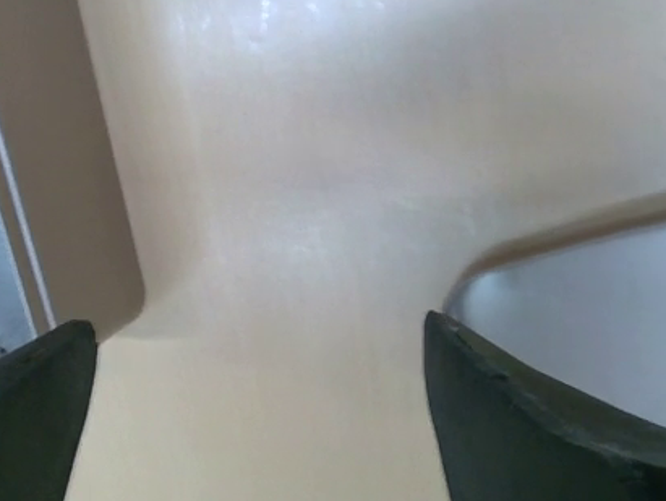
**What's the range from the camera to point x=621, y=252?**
19.5 centimetres.

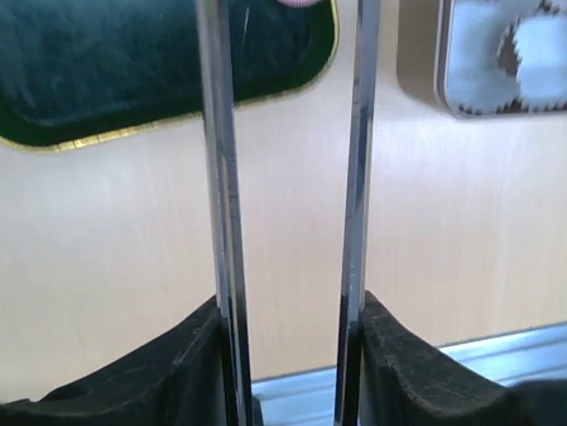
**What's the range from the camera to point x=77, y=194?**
28.5 centimetres.

